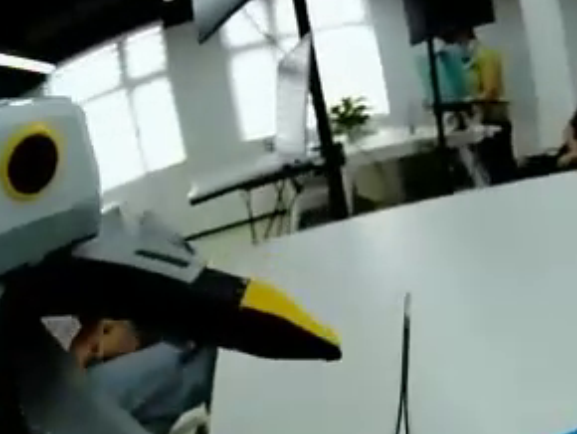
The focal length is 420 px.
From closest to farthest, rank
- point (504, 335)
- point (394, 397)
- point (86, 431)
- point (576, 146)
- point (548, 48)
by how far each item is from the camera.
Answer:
point (86, 431), point (394, 397), point (504, 335), point (576, 146), point (548, 48)

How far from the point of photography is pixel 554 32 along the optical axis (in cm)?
301.1

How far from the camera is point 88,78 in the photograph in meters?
4.097

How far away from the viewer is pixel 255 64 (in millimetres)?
4125

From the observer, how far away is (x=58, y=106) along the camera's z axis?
14.7cm

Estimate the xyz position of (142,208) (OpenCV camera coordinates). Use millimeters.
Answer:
(-1617, -131, 4432)

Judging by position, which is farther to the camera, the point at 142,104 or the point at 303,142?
the point at 142,104

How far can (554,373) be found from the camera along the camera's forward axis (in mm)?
221

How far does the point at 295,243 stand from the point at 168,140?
3.925 metres

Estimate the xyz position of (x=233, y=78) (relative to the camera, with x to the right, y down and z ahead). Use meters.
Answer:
(-0.611, -1.409, 4.150)

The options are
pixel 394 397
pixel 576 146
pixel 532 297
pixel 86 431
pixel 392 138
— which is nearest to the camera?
pixel 86 431

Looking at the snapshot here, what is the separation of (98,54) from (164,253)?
476.4 cm

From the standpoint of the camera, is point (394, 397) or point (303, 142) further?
point (303, 142)

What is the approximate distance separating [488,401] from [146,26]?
4709mm

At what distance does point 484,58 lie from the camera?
6.837ft

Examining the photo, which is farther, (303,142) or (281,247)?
(303,142)

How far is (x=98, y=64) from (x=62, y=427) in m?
4.737

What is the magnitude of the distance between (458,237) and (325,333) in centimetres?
40.7

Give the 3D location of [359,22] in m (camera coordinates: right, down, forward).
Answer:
(0.623, -2.044, 4.037)

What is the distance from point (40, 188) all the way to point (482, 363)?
284 mm

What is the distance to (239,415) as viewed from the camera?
11.13 inches

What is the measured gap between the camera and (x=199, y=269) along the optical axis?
0.184 metres

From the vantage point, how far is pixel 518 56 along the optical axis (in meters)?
3.851
